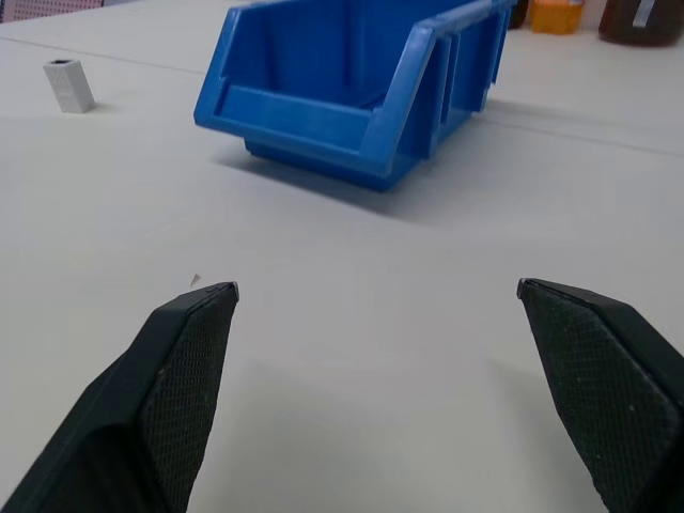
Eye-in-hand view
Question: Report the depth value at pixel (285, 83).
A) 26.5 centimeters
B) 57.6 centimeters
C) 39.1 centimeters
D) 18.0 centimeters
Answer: A) 26.5 centimeters

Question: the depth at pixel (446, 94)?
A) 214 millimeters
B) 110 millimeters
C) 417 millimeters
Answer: A) 214 millimeters

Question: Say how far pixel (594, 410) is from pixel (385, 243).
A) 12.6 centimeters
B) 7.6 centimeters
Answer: A) 12.6 centimeters

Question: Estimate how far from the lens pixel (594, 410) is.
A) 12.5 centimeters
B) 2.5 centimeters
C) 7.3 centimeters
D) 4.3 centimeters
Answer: C) 7.3 centimeters

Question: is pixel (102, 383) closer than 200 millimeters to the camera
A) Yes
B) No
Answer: A) Yes

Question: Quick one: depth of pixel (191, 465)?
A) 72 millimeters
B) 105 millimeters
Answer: A) 72 millimeters

